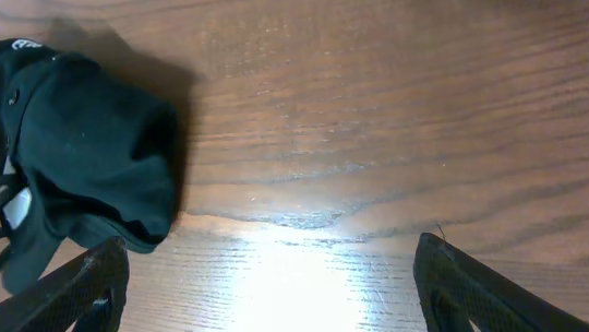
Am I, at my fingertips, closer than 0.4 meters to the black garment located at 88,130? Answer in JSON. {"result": true}
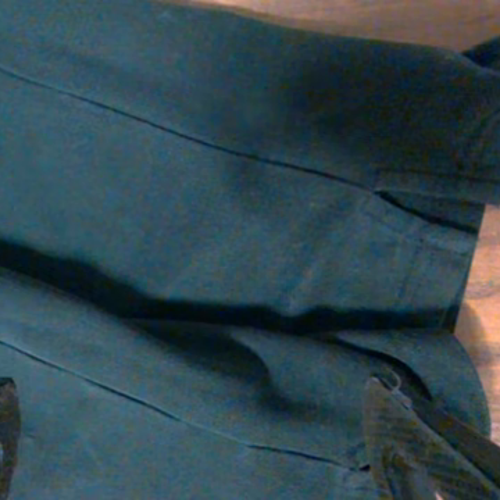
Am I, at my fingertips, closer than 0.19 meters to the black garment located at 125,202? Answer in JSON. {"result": true}
